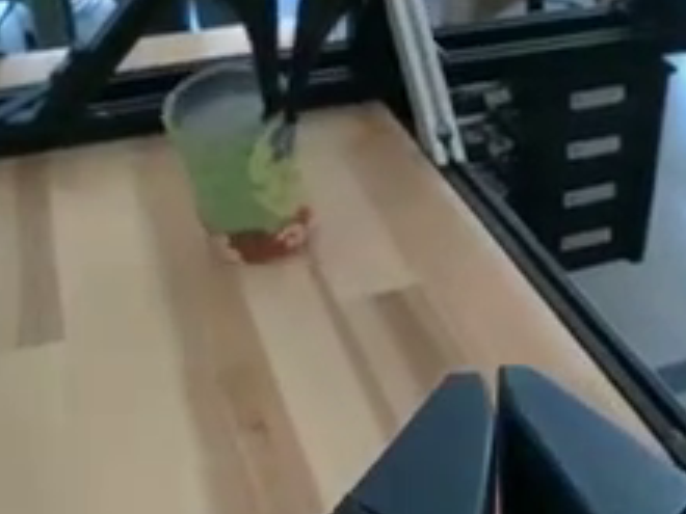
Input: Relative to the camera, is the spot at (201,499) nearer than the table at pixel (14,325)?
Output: Yes
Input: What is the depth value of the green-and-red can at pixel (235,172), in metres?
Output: 0.529 metres
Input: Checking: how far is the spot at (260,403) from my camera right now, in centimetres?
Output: 44.9 centimetres
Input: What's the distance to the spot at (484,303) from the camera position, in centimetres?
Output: 50.3 centimetres
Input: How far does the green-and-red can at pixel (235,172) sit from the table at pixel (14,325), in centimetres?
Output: 13.3 centimetres
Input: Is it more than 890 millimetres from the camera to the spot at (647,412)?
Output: No
